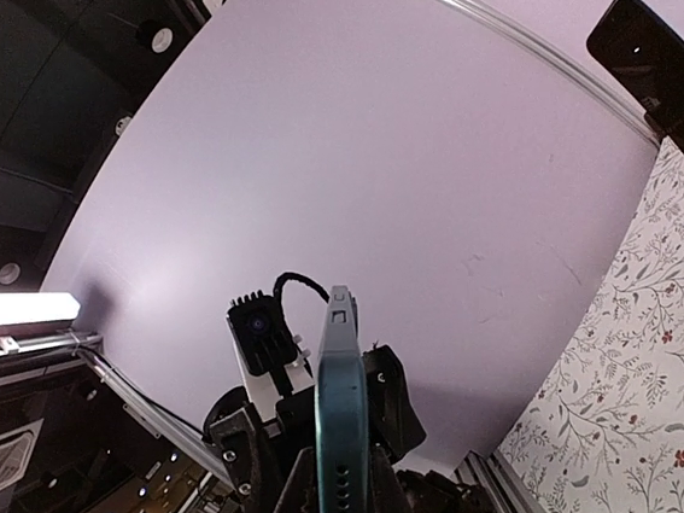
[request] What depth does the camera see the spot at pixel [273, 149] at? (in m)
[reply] 0.737
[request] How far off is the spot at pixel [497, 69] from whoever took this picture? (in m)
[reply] 0.714
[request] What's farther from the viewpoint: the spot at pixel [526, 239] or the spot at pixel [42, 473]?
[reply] spot at pixel [42, 473]
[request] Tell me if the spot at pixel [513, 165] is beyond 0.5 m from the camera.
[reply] Yes
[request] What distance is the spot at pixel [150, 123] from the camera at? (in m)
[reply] 0.763
